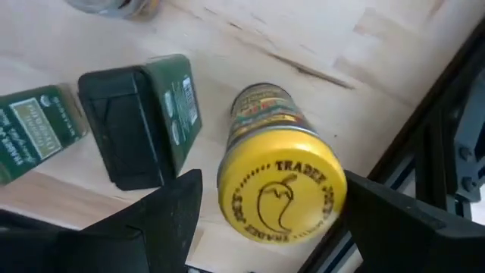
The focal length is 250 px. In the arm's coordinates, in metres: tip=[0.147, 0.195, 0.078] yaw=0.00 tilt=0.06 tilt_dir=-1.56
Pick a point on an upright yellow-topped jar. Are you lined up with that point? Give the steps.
Upright yellow-topped jar: at (282, 186)
Where the gripper would land: (271, 179)
Gap right in the image ≈ 0.002 m
Gap up in the image ≈ 0.010 m (as if seen from straight overhead; perspective puts the point's pixel below the landing spot)
Image right, in the arm's axes = (cos(yaw), sin(yaw)) = (cos(0.00), sin(0.00)) = (1.000, 0.000)
Image up, in the arm's axes = (-sin(yaw), cos(yaw)) = (0.000, 1.000)
Move = gap right × image right + gap up × image up = 0.002 × (1.000, 0.000) + 0.010 × (0.000, 1.000) = (0.002, 0.010) m
New position = tip + move = (0.147, 0.195) + (0.002, 0.010) = (0.149, 0.205) m
Distance to move = √(0.002² + 0.010²) = 0.010 m
Lined up (within 0.02 m)? 0.010 < 0.02, so yes
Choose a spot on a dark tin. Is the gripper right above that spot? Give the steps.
Dark tin: at (140, 121)
Where the gripper would land: (271, 179)
Gap right in the image ≈ -0.057 m
Gap up in the image ≈ 0.024 m
Image right, in the arm's axes = (cos(yaw), sin(yaw)) = (cos(0.00), sin(0.00)) = (1.000, 0.000)
Image up, in the arm's axes = (-sin(yaw), cos(yaw)) = (0.000, 1.000)
Move = gap right × image right + gap up × image up = -0.057 × (1.000, 0.000) + 0.024 × (0.000, 1.000) = (-0.057, 0.024) m
New position = tip + move = (0.147, 0.195) + (-0.057, 0.024) = (0.090, 0.219) m
Distance to move = √((-0.057)² + 0.024²) = 0.062 m
Lined up (within 0.02 m)? 0.062 ≥ 0.02, so no
